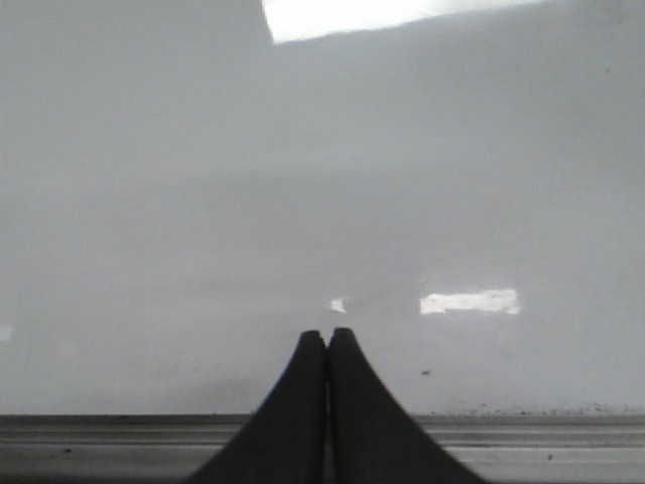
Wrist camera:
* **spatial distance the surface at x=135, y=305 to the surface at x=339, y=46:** 10.4 centimetres
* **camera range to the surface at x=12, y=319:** 16.2 centimetres
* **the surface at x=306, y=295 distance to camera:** 15.2 centimetres
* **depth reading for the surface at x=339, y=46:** 15.6 centimetres
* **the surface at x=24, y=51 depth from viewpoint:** 16.7 centimetres
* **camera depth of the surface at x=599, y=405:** 14.1 centimetres
